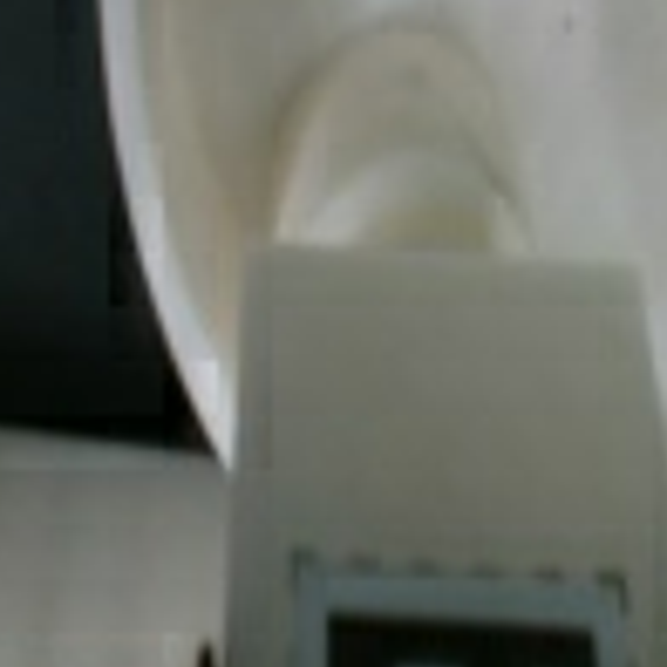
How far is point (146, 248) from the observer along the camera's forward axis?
0.130 meters

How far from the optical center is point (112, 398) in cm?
15.0

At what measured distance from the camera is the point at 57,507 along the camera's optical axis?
0.145 m

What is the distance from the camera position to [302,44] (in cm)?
13.5

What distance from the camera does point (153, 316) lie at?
14.6 centimetres

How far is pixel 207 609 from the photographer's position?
0.460ft

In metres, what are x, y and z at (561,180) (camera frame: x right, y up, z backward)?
(0.030, 0.011, -0.142)

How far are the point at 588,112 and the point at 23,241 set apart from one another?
0.244ft

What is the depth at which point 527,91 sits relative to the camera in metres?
0.137

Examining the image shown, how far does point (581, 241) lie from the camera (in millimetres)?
145

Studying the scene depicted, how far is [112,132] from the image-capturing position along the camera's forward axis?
0.138 m

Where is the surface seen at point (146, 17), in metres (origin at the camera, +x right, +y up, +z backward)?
(-0.022, 0.021, -0.125)

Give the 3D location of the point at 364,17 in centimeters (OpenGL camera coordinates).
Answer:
(0.4, 2.2, -13.4)

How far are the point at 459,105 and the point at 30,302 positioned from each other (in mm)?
58
